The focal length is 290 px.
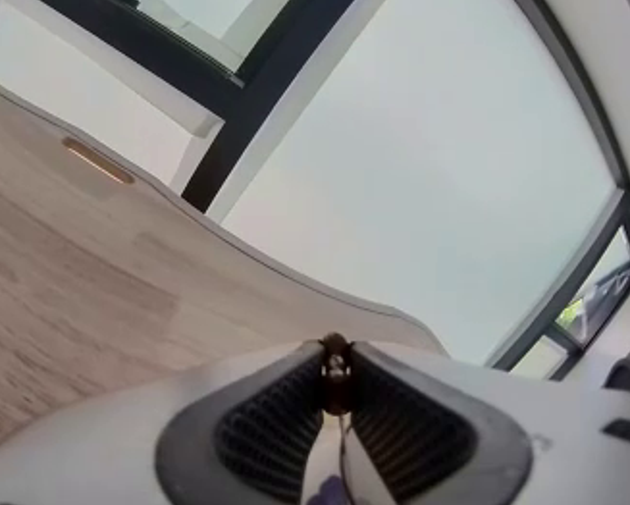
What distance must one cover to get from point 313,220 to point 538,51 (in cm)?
101.2

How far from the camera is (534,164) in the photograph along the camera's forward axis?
91.3 centimetres

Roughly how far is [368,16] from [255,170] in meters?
0.537

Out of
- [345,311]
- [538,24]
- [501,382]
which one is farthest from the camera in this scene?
[538,24]

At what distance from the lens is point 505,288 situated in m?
1.181

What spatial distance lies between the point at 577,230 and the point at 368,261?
3.643 ft

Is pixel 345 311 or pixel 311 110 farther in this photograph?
pixel 311 110

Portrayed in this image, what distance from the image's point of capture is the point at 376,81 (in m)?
0.708

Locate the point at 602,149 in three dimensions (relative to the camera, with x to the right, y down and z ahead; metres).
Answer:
(1.335, -0.422, 0.936)

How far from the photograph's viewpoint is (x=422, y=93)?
29.09 inches

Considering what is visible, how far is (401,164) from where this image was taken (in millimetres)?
835

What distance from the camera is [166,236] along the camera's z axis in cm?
32.2

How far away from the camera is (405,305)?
1.104 meters

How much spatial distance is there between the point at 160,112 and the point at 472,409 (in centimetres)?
82.8

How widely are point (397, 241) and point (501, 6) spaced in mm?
882

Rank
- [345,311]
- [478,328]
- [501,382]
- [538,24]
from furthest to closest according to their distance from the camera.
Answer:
1. [478,328]
2. [538,24]
3. [345,311]
4. [501,382]

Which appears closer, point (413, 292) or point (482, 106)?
point (482, 106)

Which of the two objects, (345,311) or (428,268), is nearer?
(345,311)

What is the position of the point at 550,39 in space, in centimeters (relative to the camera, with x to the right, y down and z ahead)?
(83.0, -71.6, 66.1)

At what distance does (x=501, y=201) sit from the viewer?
961mm

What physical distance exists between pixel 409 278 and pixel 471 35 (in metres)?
0.858

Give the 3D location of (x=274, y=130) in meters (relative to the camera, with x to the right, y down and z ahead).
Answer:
(-0.112, -0.325, 0.729)

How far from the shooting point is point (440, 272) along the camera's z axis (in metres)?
1.061
